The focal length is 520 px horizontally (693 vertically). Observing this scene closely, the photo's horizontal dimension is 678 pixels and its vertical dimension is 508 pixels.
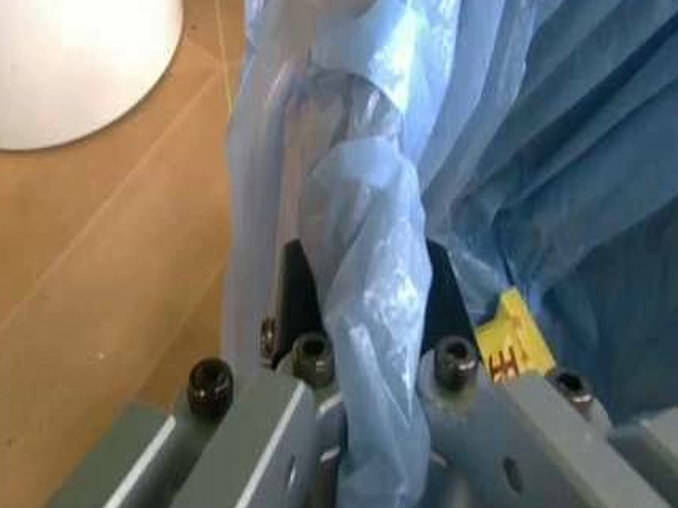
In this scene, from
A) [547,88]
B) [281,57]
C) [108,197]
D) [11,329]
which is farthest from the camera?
[108,197]

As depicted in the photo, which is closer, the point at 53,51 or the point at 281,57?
the point at 281,57

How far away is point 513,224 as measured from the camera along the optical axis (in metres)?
0.281

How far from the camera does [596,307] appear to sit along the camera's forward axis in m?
0.281

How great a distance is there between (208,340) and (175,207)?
13.1cm

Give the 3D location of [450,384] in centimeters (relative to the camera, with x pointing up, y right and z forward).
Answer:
(-1.7, 1.9, 9.1)

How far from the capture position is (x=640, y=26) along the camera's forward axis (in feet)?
0.628

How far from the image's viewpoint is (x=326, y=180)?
94mm

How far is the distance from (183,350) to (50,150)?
0.832 feet

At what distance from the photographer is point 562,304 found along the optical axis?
0.295m

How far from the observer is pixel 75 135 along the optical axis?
1.902 ft

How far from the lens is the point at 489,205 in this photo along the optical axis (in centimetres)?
27.3

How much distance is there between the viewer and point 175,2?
24.83 inches

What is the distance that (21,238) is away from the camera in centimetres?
53.3

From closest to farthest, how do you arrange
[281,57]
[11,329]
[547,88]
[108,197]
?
[281,57] → [547,88] → [11,329] → [108,197]

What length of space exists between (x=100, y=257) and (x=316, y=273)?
0.504 meters

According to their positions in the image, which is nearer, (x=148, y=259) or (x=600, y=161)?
(x=600, y=161)

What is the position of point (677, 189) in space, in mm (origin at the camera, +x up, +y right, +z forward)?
(20, 141, 222)

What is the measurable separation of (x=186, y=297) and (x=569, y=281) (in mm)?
375

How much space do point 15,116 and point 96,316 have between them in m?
0.192

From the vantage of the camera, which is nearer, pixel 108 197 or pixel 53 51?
pixel 53 51

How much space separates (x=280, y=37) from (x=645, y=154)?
0.586ft

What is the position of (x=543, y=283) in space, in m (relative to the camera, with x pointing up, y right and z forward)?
(-0.012, 0.113, 0.291)
